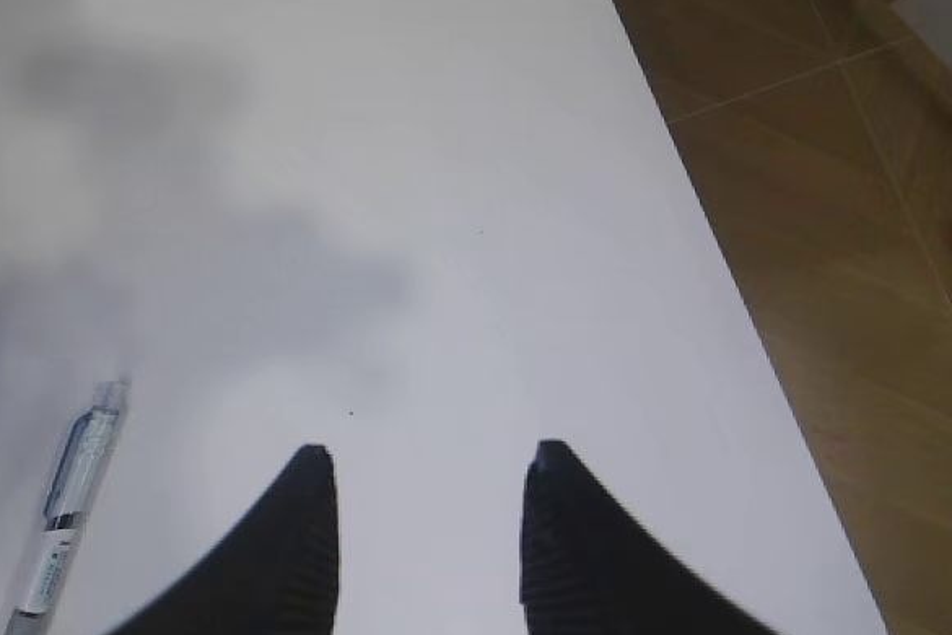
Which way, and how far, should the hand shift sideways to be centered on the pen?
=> Left by 5.4 inches
